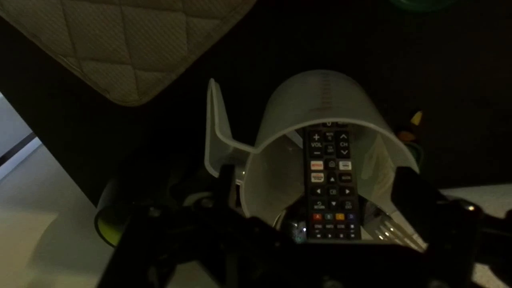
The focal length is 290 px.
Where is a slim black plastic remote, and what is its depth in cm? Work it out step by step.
Position in the image: (329, 181)
Edges: (304, 183), (355, 180)
Size in pixels = √((355 - 304)² + (183 - 180)²) = 51 px
Physical size ≈ 4.1 cm
Distance from the camera = focal length × physical size / size in pixels = 290 × 4.1 / 51 = 23.3 cm
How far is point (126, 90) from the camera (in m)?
0.291
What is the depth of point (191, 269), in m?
0.357
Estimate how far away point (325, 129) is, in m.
0.247
